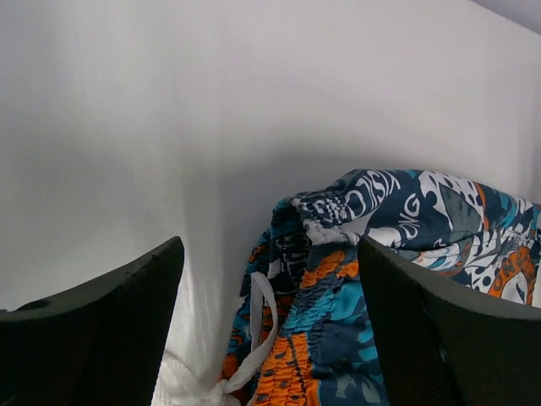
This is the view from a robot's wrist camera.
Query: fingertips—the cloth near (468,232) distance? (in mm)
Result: The cloth near (468,232) is 190 mm away.
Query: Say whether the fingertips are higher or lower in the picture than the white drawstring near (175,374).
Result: In the picture, the fingertips appear higher than the white drawstring near (175,374).
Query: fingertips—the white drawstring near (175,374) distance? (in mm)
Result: The white drawstring near (175,374) is 104 mm away.
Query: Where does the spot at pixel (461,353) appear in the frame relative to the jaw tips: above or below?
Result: The spot at pixel (461,353) appears below the jaw tips in the frame.
